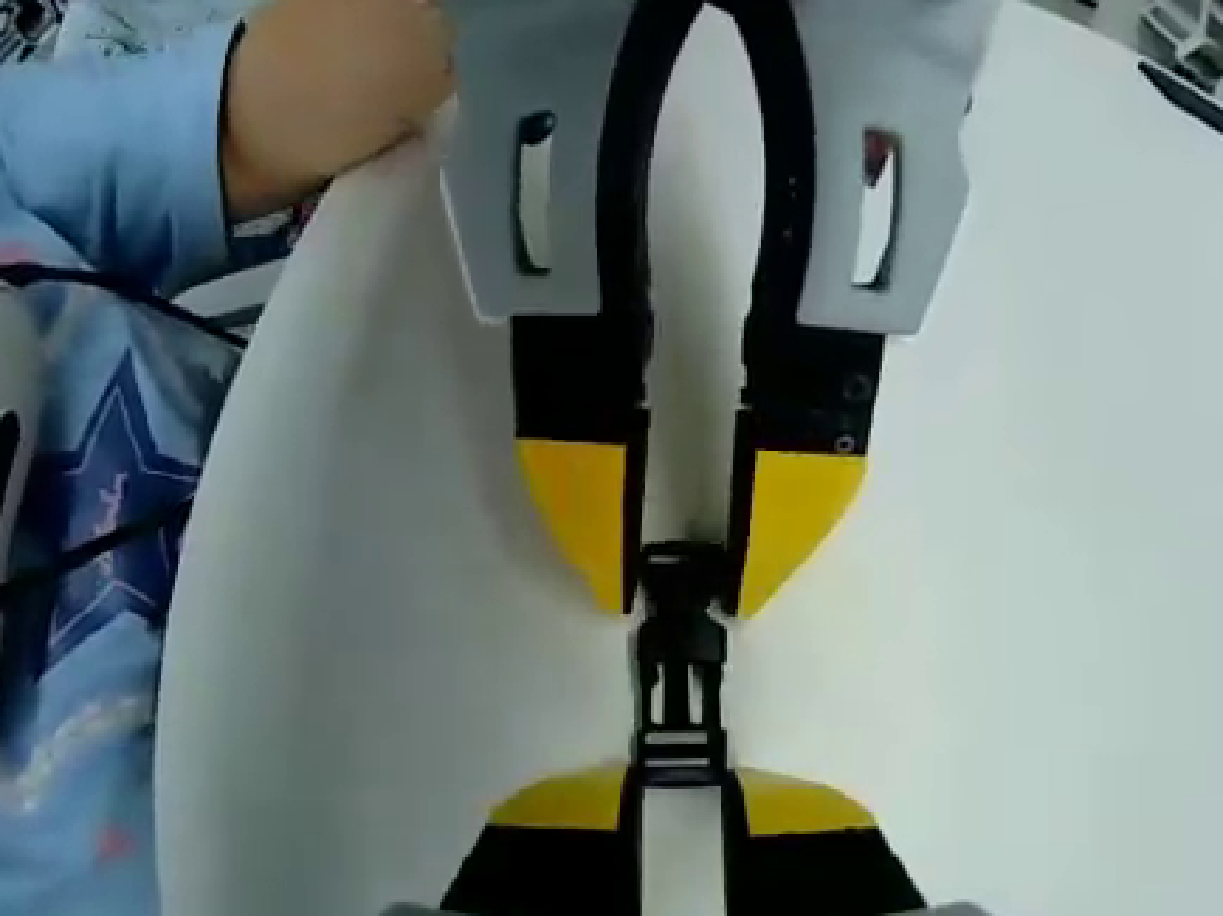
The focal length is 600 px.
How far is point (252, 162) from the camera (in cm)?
16.3
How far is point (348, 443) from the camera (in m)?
0.153
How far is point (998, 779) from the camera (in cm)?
12.5
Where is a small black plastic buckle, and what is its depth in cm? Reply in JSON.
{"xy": [677, 745], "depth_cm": 12.9}
